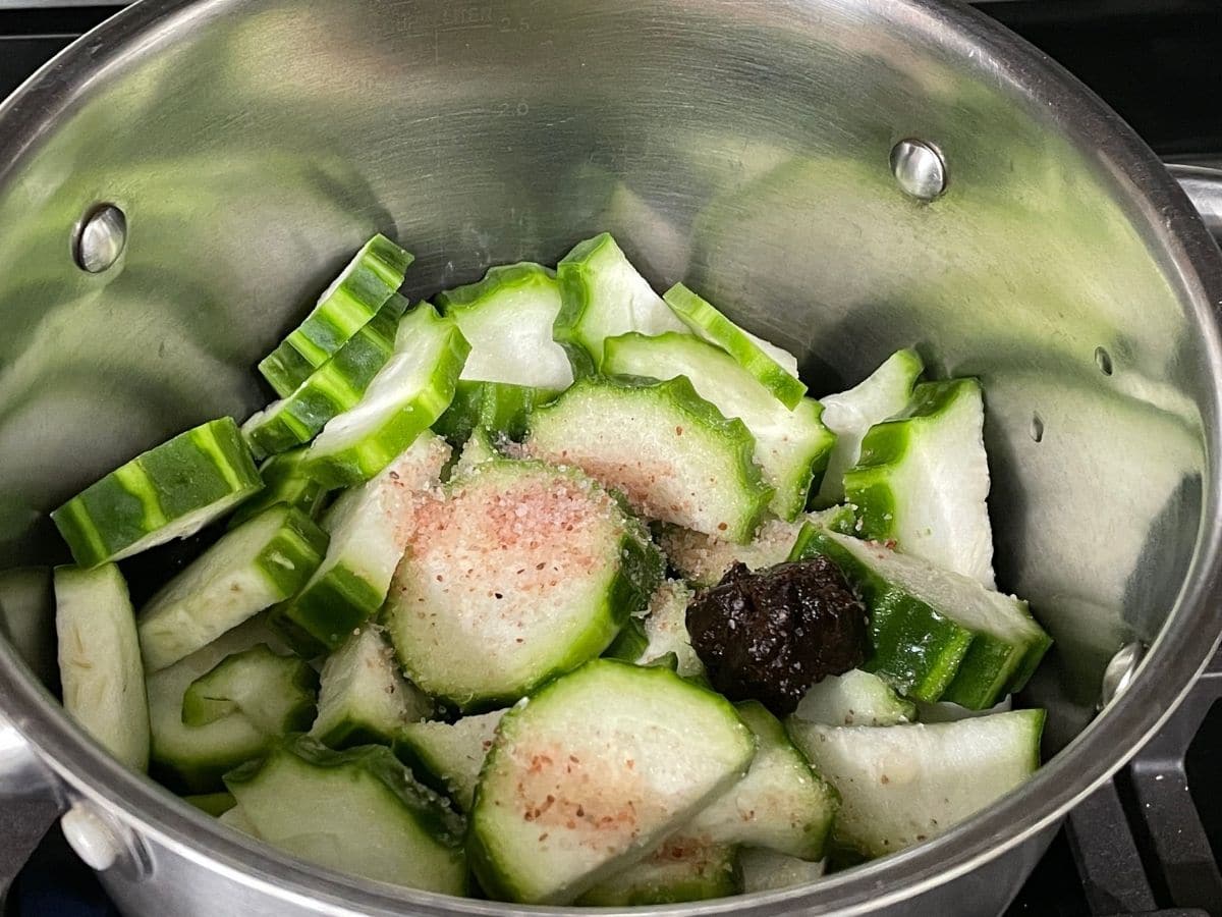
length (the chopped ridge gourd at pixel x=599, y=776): 4.6 centimeters
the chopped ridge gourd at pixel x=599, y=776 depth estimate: 32.1 centimeters
